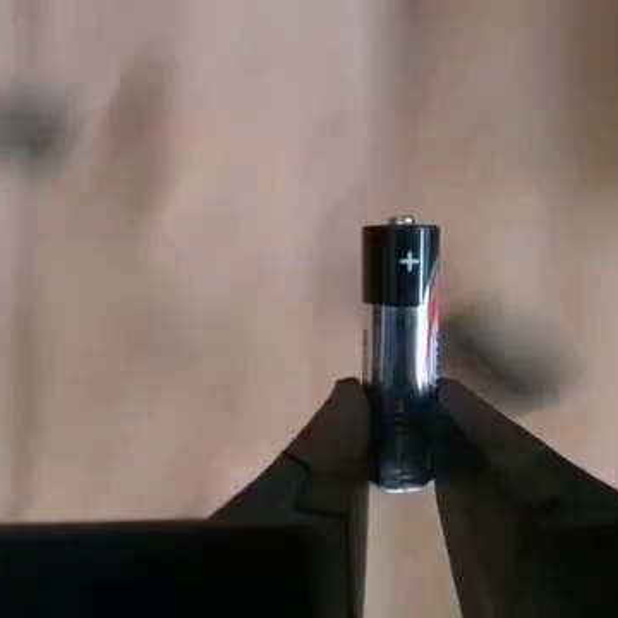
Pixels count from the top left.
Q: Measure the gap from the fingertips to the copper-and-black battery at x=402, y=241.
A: roughly 0.036 m
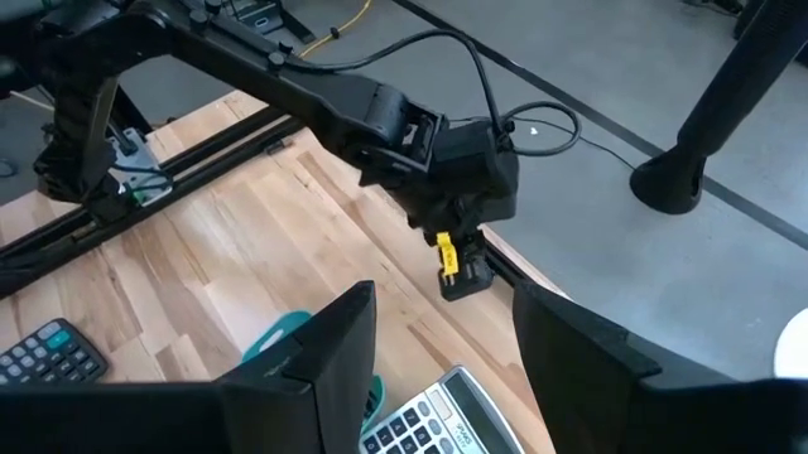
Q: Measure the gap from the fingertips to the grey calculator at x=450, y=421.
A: roughly 0.368 m
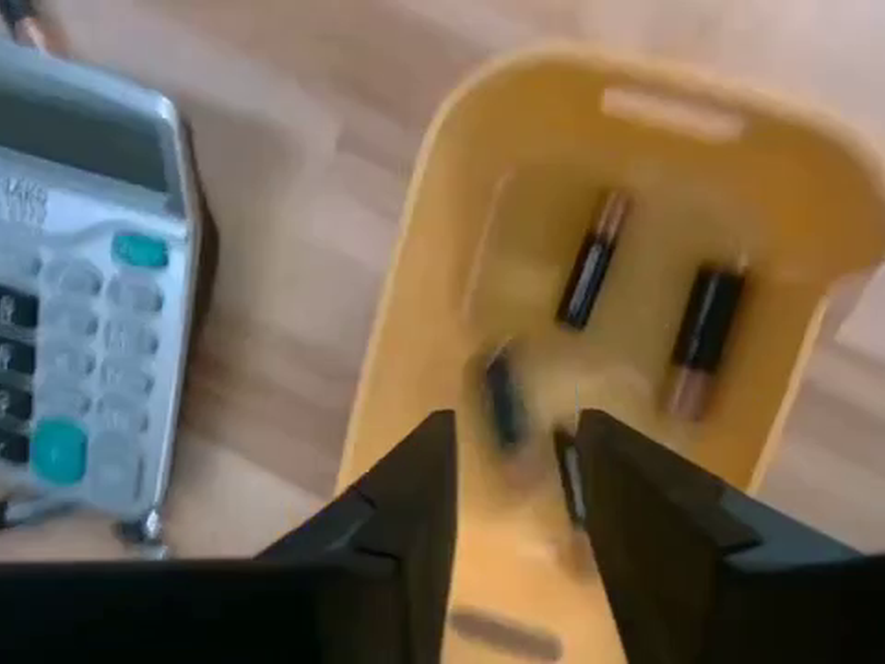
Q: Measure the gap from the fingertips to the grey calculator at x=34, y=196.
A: roughly 0.170 m
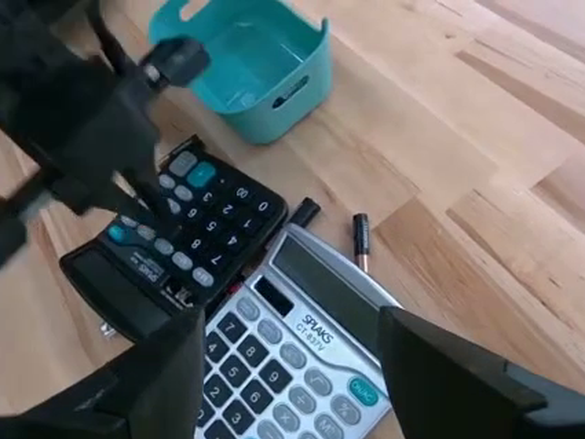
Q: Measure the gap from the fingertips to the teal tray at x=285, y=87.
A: roughly 0.237 m
